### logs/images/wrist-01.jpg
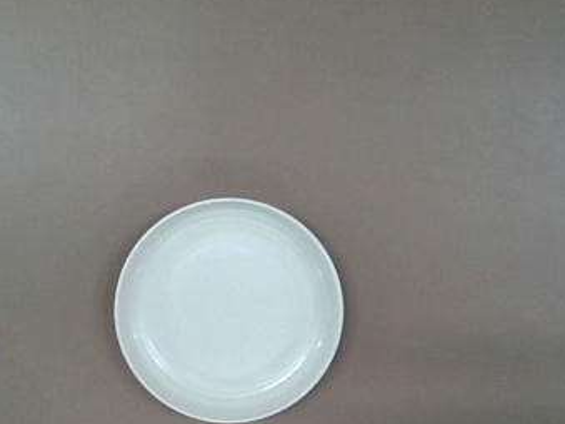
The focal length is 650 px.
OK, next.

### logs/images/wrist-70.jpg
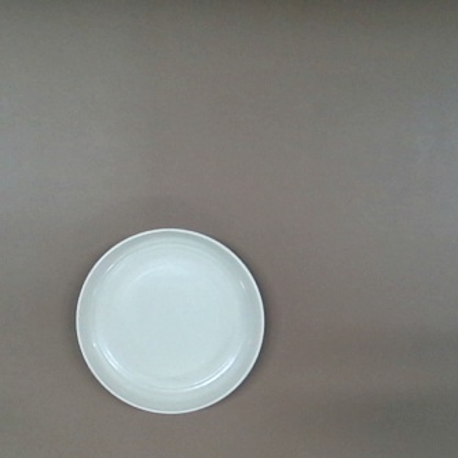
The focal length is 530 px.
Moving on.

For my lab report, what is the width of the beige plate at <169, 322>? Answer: ~0.200 m
